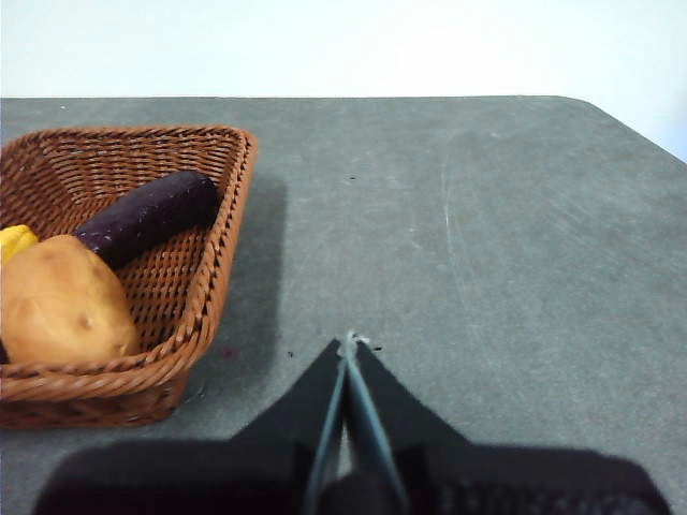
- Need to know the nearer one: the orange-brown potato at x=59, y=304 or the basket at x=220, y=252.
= orange-brown potato
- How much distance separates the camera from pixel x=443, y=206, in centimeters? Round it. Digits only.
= 44
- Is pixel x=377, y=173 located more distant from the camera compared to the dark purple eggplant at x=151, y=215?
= Yep
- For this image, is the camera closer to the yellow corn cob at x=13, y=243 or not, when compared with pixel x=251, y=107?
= Yep
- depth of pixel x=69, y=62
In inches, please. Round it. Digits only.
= 26
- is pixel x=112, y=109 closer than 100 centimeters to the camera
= Yep
